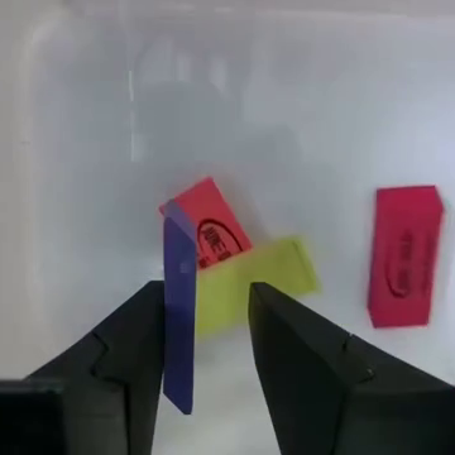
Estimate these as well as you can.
Please find the distance between the purple eraser at column 177, row 303 and the gripper's fingertips. (Unit: cm) Reply in plain English.
Answer: The gap is 1.7 centimetres.
